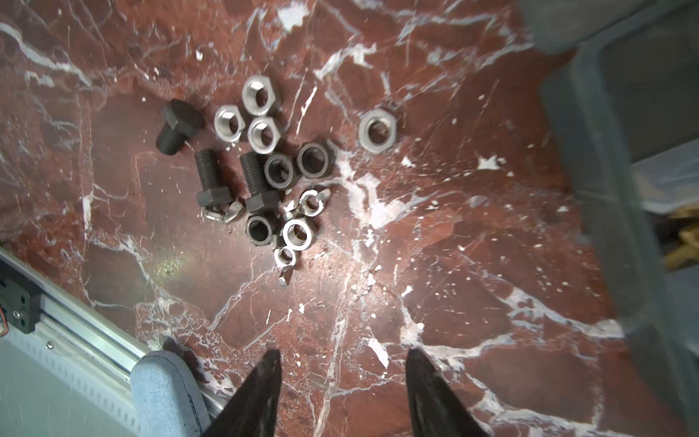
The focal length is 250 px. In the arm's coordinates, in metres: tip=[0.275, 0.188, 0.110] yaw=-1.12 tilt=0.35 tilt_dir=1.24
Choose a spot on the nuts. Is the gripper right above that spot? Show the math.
Nuts: pixel (260, 95)
Where the gripper would land: (372, 259)
Error right in the picture ≈ -0.086 m
Error up in the picture ≈ 0.115 m
Picture right, in the arm's axes = (cos(yaw), sin(yaw)) = (cos(-1.12), sin(-1.12)) = (0.436, -0.900)
Picture up, in the arm's axes = (-sin(yaw), cos(yaw)) = (0.900, 0.436)
Move = error right × picture right + error up × picture up = -0.086 × (0.436, -0.900) + 0.115 × (0.900, 0.436) = (0.066, 0.128) m
Target = tip + move = (0.275, 0.188) + (0.066, 0.128) = (0.341, 0.316) m
Distance to move = √(0.066² + 0.128²) = 0.144 m
Lined up (within 0.02 m)? 0.144 ≥ 0.02, so no
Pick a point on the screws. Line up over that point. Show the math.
Screws: pixel (211, 177)
Where the gripper would land: (372, 259)
Error right in the picture ≈ -0.124 m
Error up in the picture ≈ 0.058 m
Picture right, in the arm's axes = (cos(yaw), sin(yaw)) = (cos(-1.12), sin(-1.12)) = (0.436, -0.900)
Picture up, in the arm's axes = (-sin(yaw), cos(yaw)) = (0.900, 0.436)
Move = error right × picture right + error up × picture up = -0.124 × (0.436, -0.900) + 0.058 × (0.900, 0.436) = (-0.002, 0.137) m
Target = tip + move = (0.275, 0.188) + (-0.002, 0.137) = (0.273, 0.325) m
Distance to move = √((-0.002)² + 0.137²) = 0.137 m
Lined up already (within 0.02 m)? 0.137 ≥ 0.02, so no
